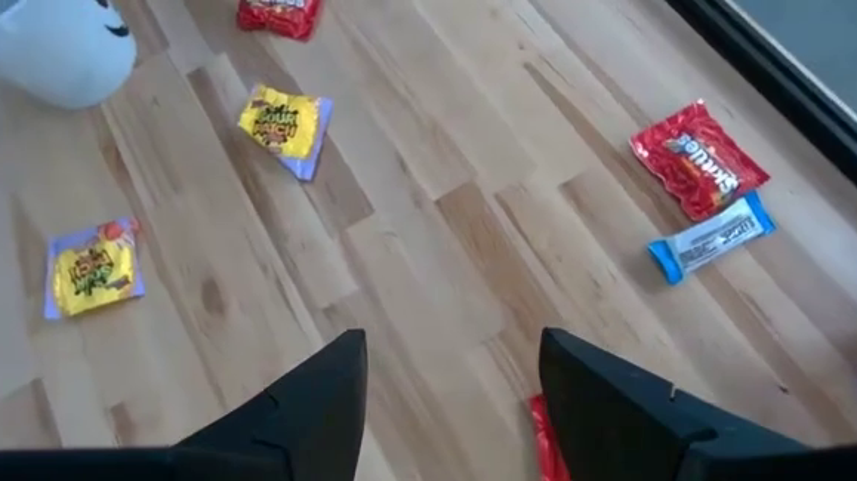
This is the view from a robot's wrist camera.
Prompt: Is the breadth of the red candy packet at [687, 150] smaller than 6.4 cm?
Response: no

Prompt: Depth reading at the red candy packet at [687, 150]? A rough figure will do.
Response: Roughly 37 cm.

